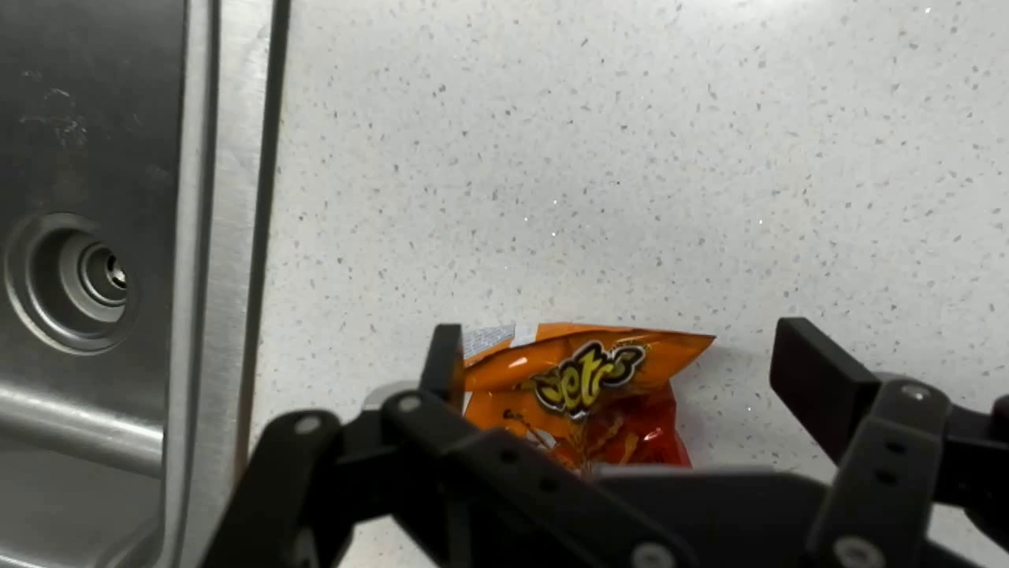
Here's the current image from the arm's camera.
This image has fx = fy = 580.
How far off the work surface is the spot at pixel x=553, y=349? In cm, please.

4.5 cm

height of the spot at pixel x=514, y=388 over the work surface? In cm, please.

3.7 cm

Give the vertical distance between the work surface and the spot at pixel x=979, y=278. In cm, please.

0.0 cm

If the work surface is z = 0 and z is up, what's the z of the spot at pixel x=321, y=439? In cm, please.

17.5 cm

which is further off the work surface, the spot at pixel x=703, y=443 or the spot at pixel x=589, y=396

the spot at pixel x=589, y=396

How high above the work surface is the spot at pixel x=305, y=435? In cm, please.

17.4 cm

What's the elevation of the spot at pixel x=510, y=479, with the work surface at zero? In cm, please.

18.8 cm

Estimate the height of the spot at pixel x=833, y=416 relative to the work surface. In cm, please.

13.4 cm

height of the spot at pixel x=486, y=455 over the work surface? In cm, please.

18.2 cm

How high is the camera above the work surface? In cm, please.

26.2 cm

